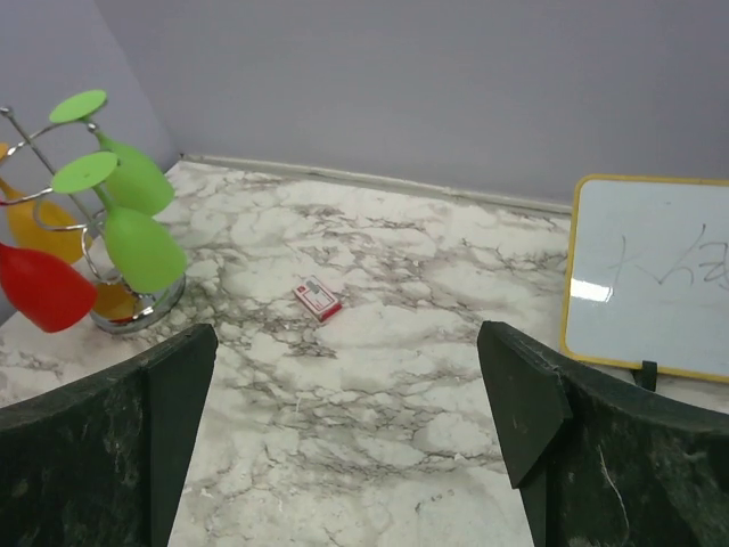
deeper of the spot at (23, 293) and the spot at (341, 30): spot at (341, 30)
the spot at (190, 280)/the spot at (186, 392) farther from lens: spot at (190, 280)
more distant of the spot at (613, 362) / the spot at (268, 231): spot at (268, 231)
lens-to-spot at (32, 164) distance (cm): 73.9
